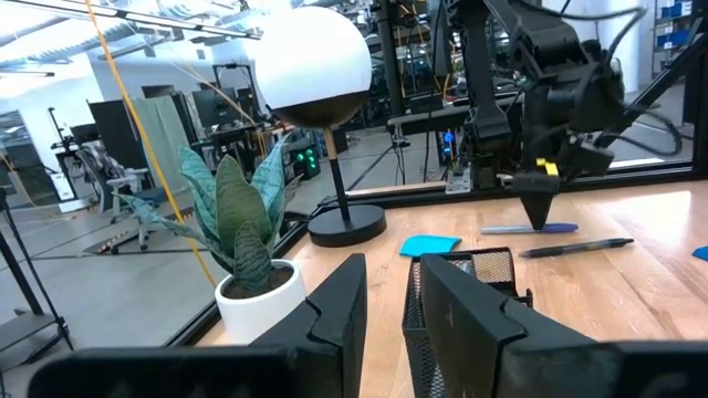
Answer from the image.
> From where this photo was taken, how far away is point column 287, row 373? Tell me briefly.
The camera sees point column 287, row 373 at a depth of 0.034 metres.
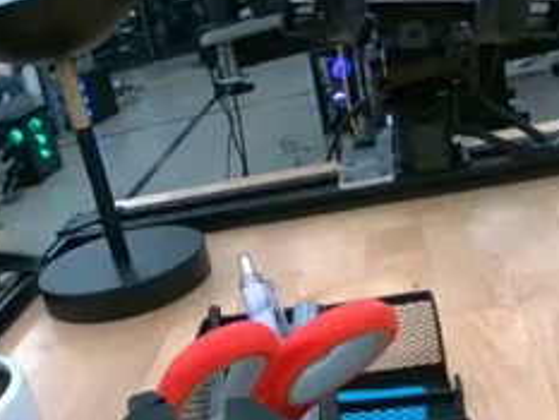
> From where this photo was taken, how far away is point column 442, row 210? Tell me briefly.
The camera sees point column 442, row 210 at a depth of 0.705 metres.
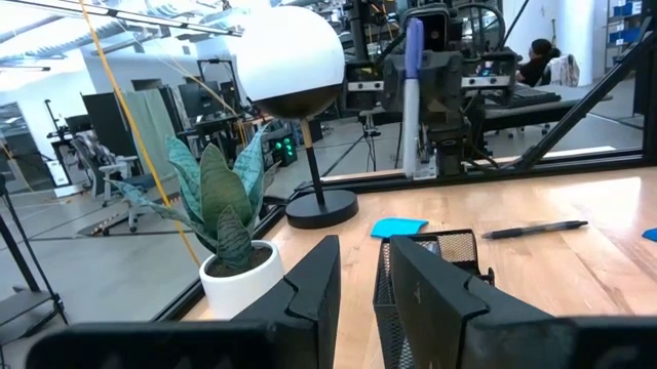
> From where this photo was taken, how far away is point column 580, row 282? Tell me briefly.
The camera sees point column 580, row 282 at a depth of 0.355 metres.
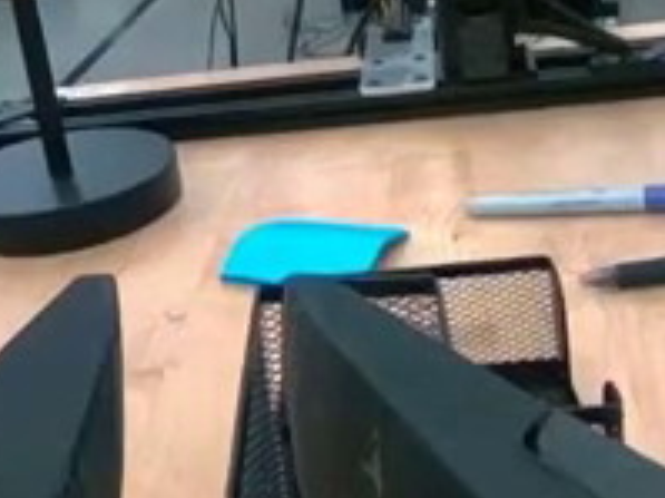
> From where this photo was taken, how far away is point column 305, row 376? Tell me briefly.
The camera sees point column 305, row 376 at a depth of 0.098 metres.
